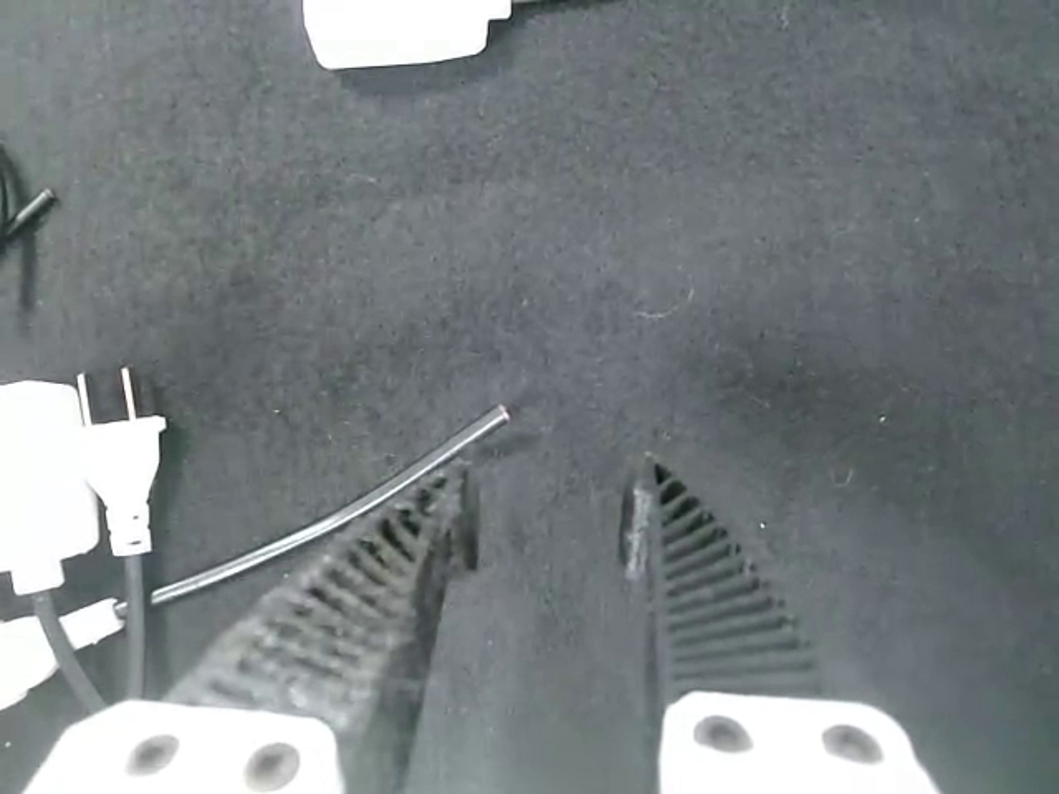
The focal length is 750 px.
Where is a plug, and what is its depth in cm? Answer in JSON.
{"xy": [123, 454], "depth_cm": 20.4}
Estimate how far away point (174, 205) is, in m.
0.218
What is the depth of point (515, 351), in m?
0.210
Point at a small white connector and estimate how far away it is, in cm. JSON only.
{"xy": [27, 660], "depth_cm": 20.5}
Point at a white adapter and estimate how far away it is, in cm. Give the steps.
Position in the image: (354, 33)
Edge pixels: (308, 34), (487, 34)
Apparent size = 487 − 308 = 179 px
Physical size ≈ 4.8 cm
Depth = focal length × physical size ÷ apparent size = 750 × 4.8 ÷ 179 = 20.1 cm
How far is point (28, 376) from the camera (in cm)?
21.8
